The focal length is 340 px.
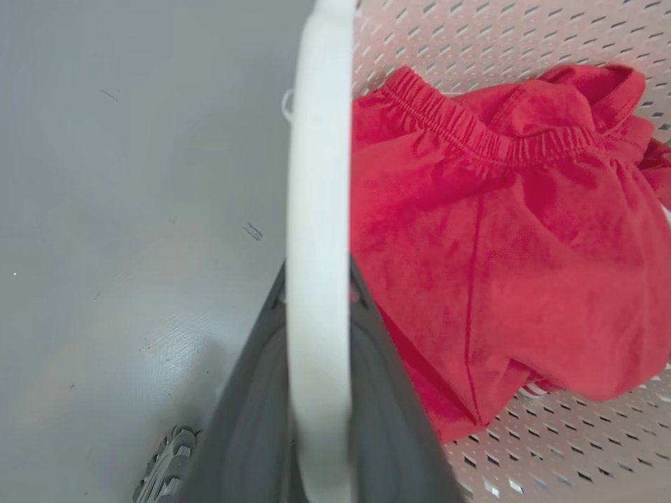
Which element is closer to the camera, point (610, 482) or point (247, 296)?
point (610, 482)

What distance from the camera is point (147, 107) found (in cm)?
33.4

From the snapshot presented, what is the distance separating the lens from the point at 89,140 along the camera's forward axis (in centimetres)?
32.4

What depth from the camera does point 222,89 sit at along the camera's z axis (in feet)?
1.147

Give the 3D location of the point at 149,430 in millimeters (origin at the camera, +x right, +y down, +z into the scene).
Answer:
(-219, 213, 391)

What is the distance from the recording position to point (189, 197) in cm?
36.1

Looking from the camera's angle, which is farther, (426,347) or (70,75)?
(70,75)

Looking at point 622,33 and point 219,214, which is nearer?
point 622,33

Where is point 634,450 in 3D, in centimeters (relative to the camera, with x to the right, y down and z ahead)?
(16.5, 11.0, 19.7)

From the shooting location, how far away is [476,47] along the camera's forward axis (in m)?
0.173

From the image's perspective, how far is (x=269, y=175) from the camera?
371mm

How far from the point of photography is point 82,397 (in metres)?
0.364

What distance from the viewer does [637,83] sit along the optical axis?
19.2 cm

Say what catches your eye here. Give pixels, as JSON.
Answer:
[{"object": "white handle bar", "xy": [319, 175]}]

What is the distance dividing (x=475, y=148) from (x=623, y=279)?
8.6 cm

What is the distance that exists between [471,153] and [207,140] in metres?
0.281

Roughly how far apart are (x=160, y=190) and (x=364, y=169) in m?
0.277
